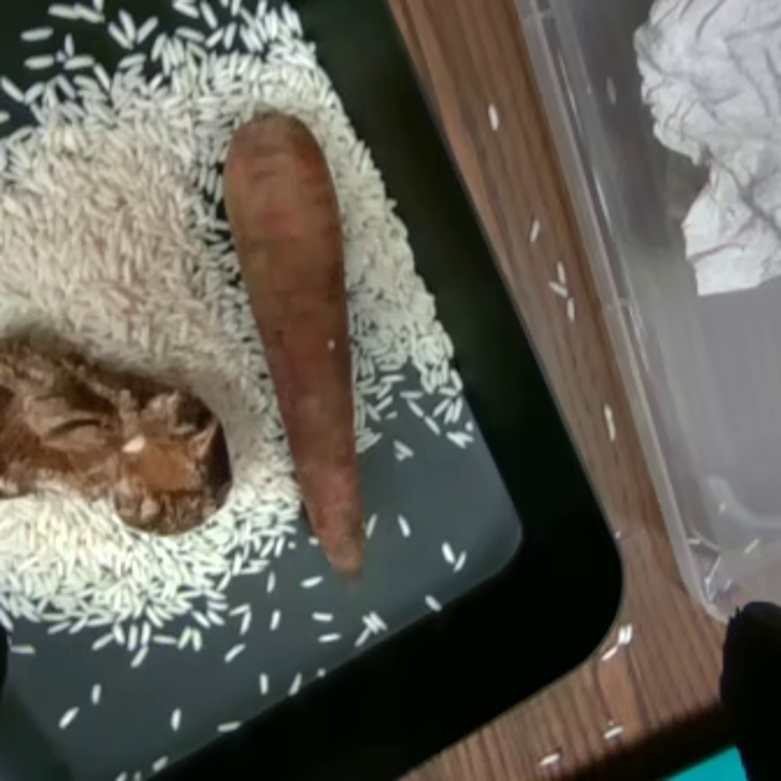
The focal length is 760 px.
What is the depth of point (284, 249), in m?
0.18
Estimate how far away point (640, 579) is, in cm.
24.7
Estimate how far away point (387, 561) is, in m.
0.22
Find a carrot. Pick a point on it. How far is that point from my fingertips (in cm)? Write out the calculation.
Where the fingertips would meet: at (359, 632), depth ≈ 9.5 cm
Carrot: at (280, 187), depth ≈ 17.3 cm
Forward = object depth − fingertip depth = 17.3 − 9.5 = 7.8 cm
Right of the fingertips ≈ -1.9 cm
Down from the fingertips ≈ -7.4 cm
Distance = √(forward² + right² + down²) = √(7.8² + (-1.9)² + (-7.4)²) = 10.9 cm
